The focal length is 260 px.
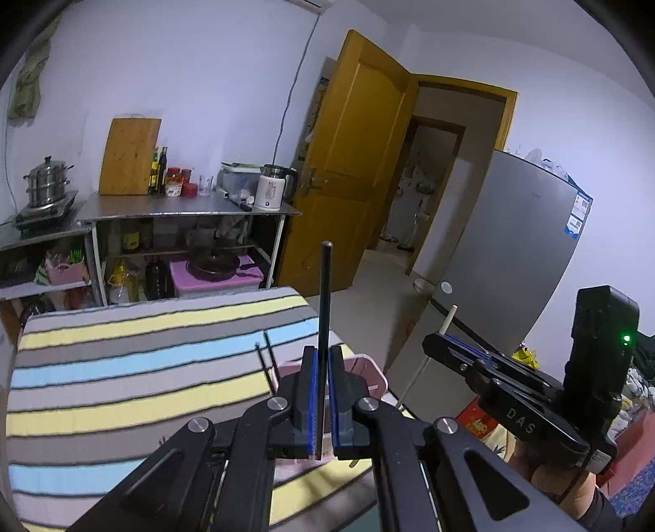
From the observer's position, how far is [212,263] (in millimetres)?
1306

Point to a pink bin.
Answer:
(369, 370)

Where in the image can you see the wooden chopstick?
[446,323]

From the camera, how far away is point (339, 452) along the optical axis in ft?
0.204

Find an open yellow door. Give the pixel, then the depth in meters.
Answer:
(356, 163), 1.644 meters

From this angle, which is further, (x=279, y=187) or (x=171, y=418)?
(x=279, y=187)

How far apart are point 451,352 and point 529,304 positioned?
0.960 meters

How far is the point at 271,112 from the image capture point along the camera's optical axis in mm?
1434

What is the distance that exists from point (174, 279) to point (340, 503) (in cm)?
130.2

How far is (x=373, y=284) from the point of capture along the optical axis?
2.578 metres

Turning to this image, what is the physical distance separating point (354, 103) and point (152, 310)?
1.539 m

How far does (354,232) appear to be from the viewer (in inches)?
78.86

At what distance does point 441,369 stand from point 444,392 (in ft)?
0.463

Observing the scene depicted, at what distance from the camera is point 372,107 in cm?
145.0

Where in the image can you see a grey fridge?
(514,254)

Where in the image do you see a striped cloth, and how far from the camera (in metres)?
(120, 370), 0.310 metres

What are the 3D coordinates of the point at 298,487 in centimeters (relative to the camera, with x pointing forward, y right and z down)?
(25.4, -3.9, 30.5)

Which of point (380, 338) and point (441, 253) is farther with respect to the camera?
point (441, 253)

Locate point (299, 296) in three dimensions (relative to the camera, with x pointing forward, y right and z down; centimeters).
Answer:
(70.3, -7.7, 8.5)

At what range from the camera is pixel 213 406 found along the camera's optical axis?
333 millimetres

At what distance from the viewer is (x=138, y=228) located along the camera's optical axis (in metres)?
1.140

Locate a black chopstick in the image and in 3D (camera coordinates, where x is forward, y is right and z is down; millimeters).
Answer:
(325, 296), at (103, -1, 12)

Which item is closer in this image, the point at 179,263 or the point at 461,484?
the point at 461,484
